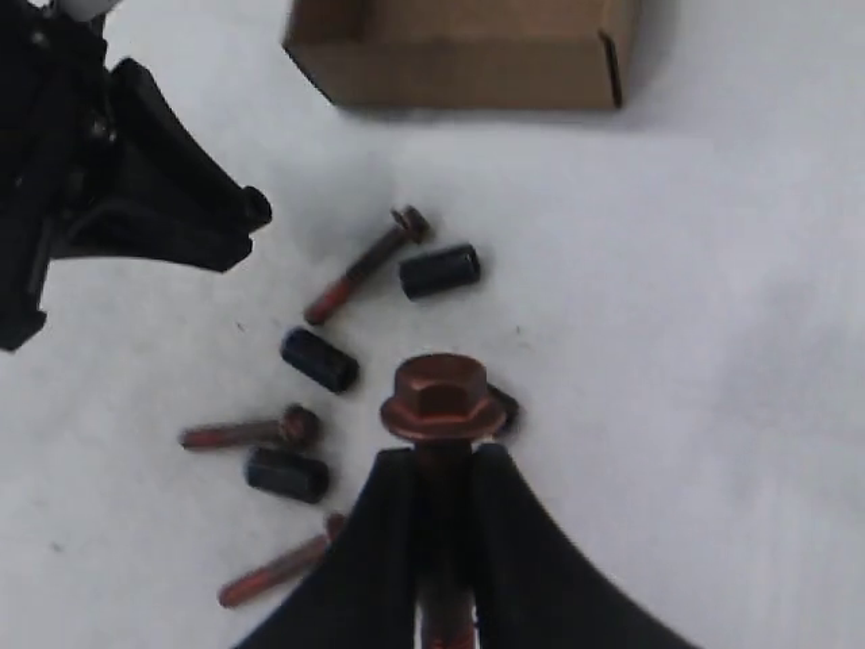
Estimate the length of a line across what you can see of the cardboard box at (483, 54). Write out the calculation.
True span ≈ 15.4 cm
Edges: (289, 54), (630, 54)
Span in the image = 630 − 289 = 341 px
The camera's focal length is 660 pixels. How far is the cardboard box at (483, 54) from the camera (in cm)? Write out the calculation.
Depth = focal length × true span ÷ span in the image = 660 × 15.4 ÷ 341 = 29.8 cm
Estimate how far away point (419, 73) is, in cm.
30.3
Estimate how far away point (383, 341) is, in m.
0.306
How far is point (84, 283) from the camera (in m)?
0.375
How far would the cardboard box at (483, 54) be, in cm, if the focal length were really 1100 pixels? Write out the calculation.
Depth = focal length × true span ÷ span in the image = 1100 × 15.4 ÷ 341 = 49.7 cm
